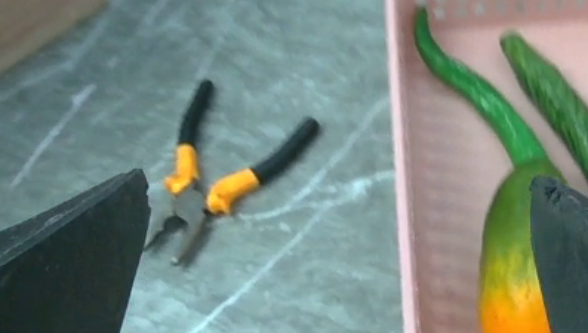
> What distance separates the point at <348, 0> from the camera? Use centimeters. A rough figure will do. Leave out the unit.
52
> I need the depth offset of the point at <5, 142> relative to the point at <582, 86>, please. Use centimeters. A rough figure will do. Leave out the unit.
7
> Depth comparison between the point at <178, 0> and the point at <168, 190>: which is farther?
point at <178, 0>
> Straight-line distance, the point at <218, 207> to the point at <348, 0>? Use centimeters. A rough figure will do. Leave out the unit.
21
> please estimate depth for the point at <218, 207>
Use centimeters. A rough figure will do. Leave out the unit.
43
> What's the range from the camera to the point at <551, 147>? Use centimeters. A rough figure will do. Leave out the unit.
42
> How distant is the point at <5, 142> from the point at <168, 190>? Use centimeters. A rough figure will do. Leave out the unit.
14
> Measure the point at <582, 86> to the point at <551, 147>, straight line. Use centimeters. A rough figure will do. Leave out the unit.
6
